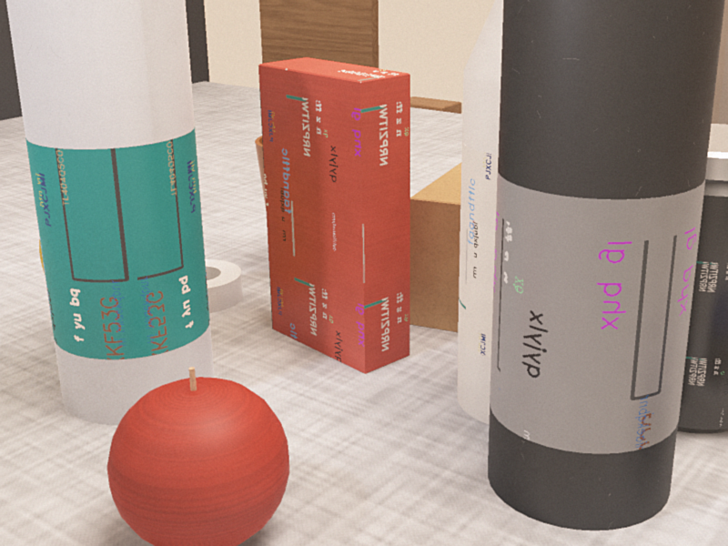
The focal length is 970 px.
Point (401,476) vs the box at (338,207): is the first one nearer the camera? Return a boolean.
Answer: true
Point (232,495) vs point (133,326): is the first one nearer the camera? Return a boolean.
Answer: true
Point (329,325) vs point (722,398): is the first one nearer the camera? Return a boolean.
Answer: false
Estimate the true distance between point (401,476) and the box at (338,207). Report lengths in centimetres. Digits only.
Answer: 16.6
distance from camera to point (72,490) in centimetres? Digits only.
Answer: 47.3
Report the depth value at point (124,115). Report lengths in centimetres. Digits only.
Answer: 47.6
